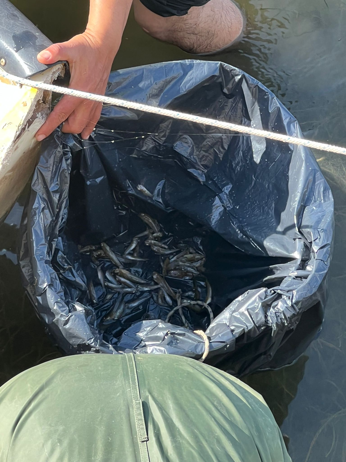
[INFO] range to the small fish located at column 180, row 309: 38.3 in
[INFO] the small fish located at column 180, row 309 actual length: 2.5 in
